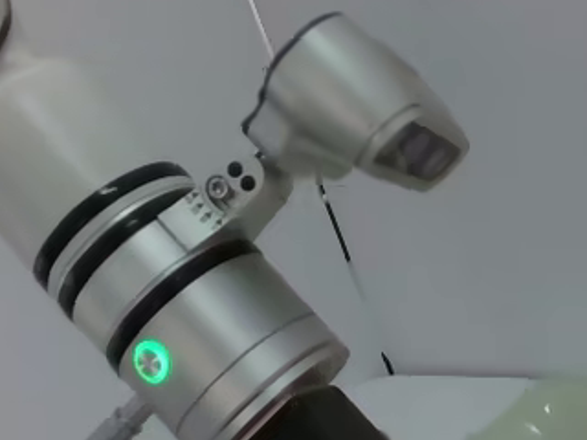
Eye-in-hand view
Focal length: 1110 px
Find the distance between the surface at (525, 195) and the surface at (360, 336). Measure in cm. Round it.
29 cm
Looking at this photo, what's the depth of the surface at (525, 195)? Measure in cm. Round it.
77 cm
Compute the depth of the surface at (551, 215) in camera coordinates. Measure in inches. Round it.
30 in
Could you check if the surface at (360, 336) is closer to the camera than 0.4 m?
No
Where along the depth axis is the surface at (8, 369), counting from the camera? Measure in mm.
891 mm
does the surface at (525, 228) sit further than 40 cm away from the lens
Yes
